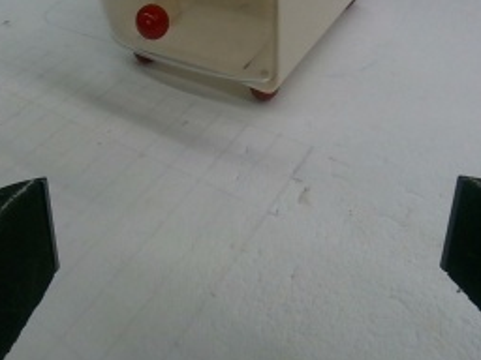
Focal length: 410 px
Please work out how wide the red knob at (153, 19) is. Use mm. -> roughly 16 mm
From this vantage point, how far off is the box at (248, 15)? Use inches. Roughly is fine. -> It's roughly 8 in from the lens.
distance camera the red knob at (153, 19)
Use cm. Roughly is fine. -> 20 cm.
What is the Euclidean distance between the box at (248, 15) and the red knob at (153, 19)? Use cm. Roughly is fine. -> Looks like 5 cm.
